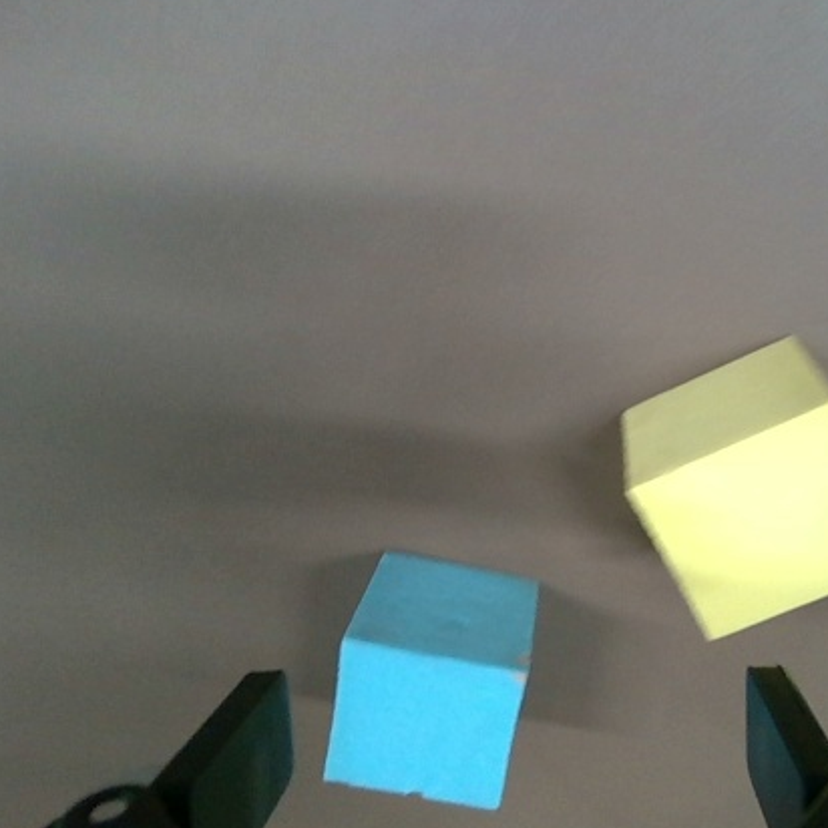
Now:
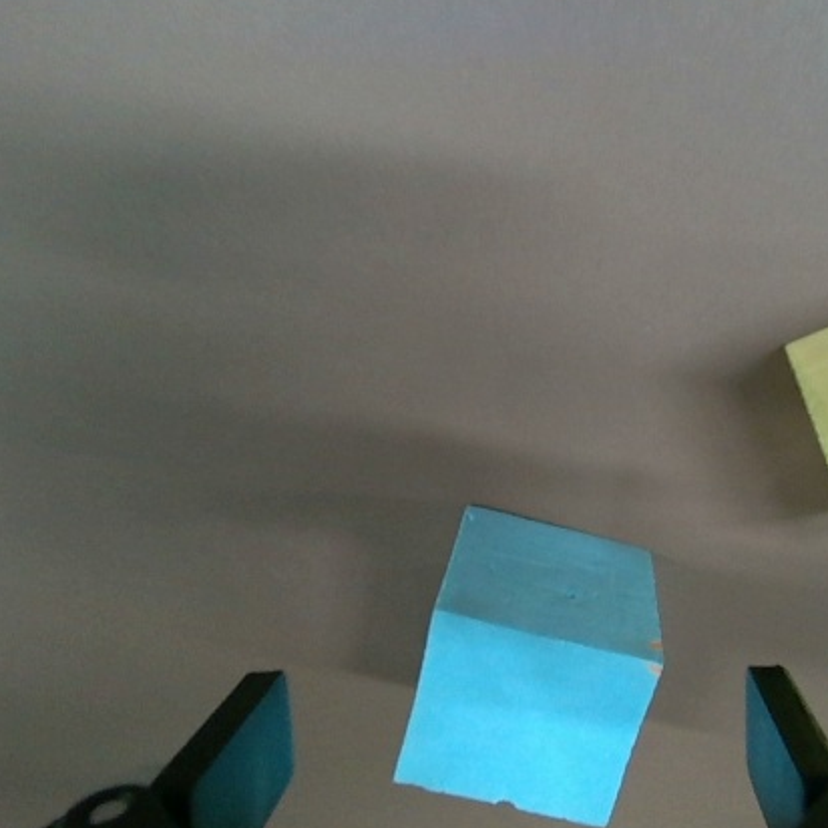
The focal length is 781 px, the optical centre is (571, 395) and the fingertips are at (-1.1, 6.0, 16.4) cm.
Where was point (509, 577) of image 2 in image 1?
[410, 609]
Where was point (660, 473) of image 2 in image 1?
[533, 517]
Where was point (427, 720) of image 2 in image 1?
[346, 728]
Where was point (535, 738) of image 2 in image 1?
[434, 738]
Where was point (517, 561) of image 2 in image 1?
[419, 596]
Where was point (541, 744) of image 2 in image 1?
[439, 743]
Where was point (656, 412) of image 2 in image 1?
[526, 468]
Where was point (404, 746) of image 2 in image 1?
[330, 750]
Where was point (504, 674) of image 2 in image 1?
[405, 687]
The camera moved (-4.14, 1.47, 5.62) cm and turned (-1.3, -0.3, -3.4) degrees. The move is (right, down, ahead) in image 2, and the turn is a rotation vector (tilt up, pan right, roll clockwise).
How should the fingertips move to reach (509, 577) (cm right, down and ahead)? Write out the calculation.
In image 1: (410, 609)
Lens distortion: small
Without the rotation = (410, 609) rotated by (1.3, 0.3, 3.4) degrees = (403, 580)
Disparity in x = 403 − 509 = -106 px
Pixels from centre = 403 − 571 = -168 px
Depth = (focal length × move right − pixels from centre × move ahead) ÷ disparity = (781 × (-4.14) − (-168) × 5.62) ÷ (-106) = (-3233.34 − (-944.16)) ÷ (-106) = -2289.18 ÷ (-106) = 21.6 cm
Right of the camera = (x − centre x) × depth ÷ focal length = (509 − 571) × 21.6 ÷ 781 = -1.7 cm
Down from the camera = (y − centre y) × depth ÷ focal length = (577 − 395) × 21.6 ÷ 781 = 5.0 cm
From the fingertips = (right, down, depth) − fingertips = (-1.7, 5.0, 21.6) − (-1.1, 6.0, 16.4) = (-0.6, -1.0, 5.2) cm
Between the fingers? no
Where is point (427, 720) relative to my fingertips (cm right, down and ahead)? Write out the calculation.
In image 1: (346, 728)
Lens distortion: small
Without the rotation = (346, 728) rotated by (1.3, 0.3, 3.4) degrees = (334, 693)
Disparity in x = 334 − 427 = -93 px
Pixels from centre = 334 − 571 = -237 px
Depth = (focal length × move right − pixels from centre × move ahead) ÷ disparity = (781 × (-4.14) − (-237) × 5.62) ÷ (-93) = (-3233.34 − (-1331.94)) ÷ (-93) = -1901.4 ÷ (-93) = 20.4 cm
Right of the camera = (x − centre x) × depth ÷ focal length = (427 − 571) × 20.4 ÷ 781 = -3.8 cm
Down from the camera = (y − centre y) × depth ÷ focal length = (720 − 395) × 20.4 ÷ 781 = 8.5 cm
From the fingertips = (right, down, depth) − fingertips = (-3.8, 8.5, 20.4) − (-1.1, 6.0, 16.4) = (-2.7, 2.5, 4.0) cm
Between the fingers? no
